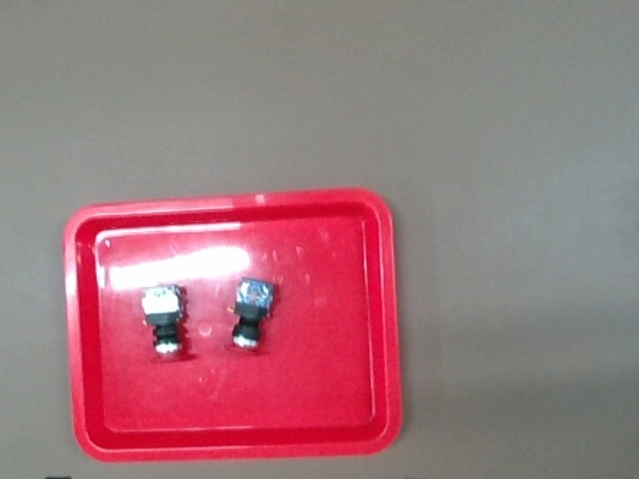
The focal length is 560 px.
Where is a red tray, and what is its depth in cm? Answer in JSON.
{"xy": [319, 388], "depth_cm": 58.6}
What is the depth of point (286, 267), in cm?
58.5
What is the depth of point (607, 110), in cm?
56.4
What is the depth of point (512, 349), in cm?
57.5
